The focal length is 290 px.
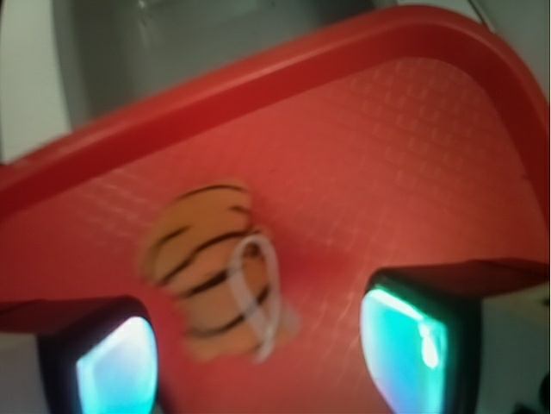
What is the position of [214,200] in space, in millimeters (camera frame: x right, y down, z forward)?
(-16, -4, 96)

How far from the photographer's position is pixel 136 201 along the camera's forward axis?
11.9 cm

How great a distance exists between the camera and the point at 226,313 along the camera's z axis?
82mm

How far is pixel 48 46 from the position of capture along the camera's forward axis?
15.0 cm

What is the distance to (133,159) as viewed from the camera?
120mm

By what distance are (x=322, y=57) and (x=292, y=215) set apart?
65mm

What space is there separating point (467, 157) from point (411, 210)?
0.036m

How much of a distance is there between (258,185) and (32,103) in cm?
13.7

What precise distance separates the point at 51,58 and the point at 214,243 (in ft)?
0.512

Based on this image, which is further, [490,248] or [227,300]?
[490,248]

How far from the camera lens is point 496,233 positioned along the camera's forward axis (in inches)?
4.44

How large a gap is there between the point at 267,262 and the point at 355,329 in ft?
0.159

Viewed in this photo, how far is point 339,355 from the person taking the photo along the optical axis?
0.109 meters

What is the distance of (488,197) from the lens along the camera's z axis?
0.115 meters

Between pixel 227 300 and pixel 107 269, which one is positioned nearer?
pixel 227 300

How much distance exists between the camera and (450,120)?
0.391 feet

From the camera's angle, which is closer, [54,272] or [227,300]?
[227,300]

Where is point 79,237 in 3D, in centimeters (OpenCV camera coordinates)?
(-7.8, 1.1, 11.8)

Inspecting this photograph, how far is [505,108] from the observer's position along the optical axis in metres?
0.114

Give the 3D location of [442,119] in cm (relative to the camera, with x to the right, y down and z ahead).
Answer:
(7.9, -4.0, 12.0)

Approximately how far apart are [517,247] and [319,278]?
8.7 cm
